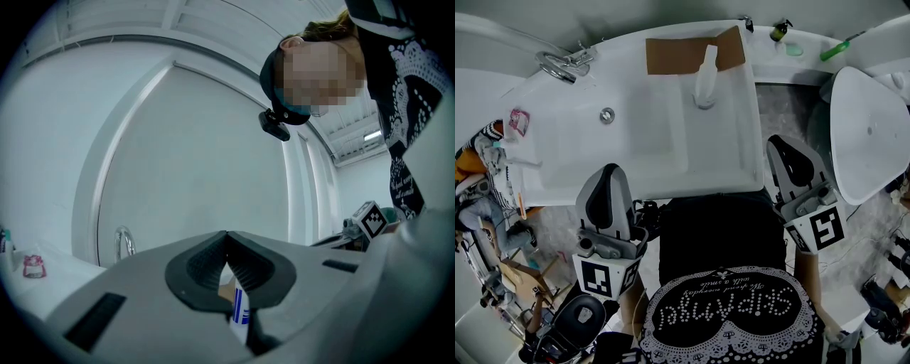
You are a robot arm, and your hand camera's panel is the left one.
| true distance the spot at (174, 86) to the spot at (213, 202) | 108.8 centimetres |
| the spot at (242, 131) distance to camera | 99.7 centimetres |
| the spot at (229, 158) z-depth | 84.2 centimetres |
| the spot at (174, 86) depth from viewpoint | 73.3 centimetres |
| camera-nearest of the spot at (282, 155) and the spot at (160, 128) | the spot at (160, 128) |
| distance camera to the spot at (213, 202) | 69.5 centimetres |
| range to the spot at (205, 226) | 63.4 centimetres |
